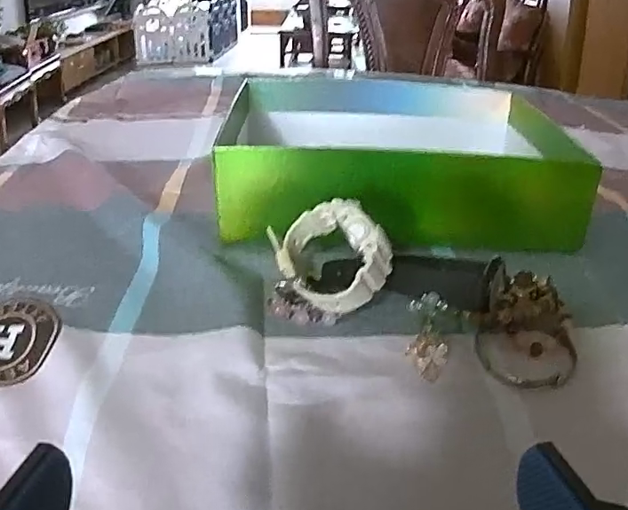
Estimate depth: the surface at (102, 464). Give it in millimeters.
217mm
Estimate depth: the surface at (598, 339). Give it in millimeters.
301mm
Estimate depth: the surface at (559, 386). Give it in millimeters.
267mm
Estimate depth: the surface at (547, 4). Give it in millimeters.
2352mm
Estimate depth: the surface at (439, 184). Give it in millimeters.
358mm
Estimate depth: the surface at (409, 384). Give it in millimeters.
268mm
